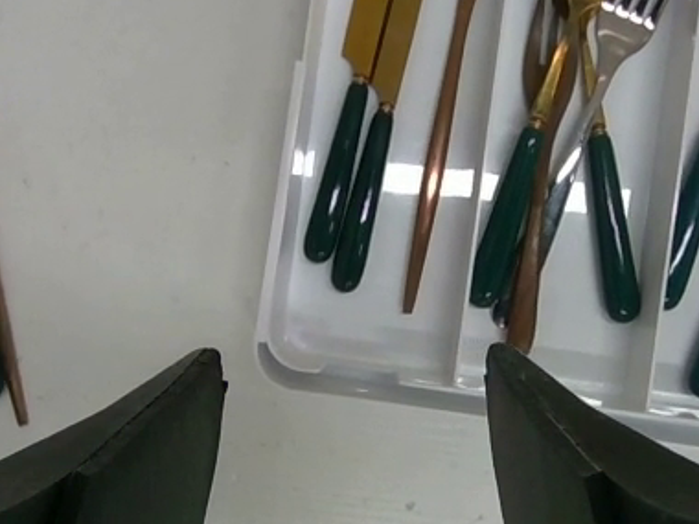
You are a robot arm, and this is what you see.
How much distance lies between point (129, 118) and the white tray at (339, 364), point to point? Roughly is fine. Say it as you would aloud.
fifteen centimetres
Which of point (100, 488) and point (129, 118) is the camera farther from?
point (129, 118)
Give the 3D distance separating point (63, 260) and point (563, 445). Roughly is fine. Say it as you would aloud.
thirty centimetres
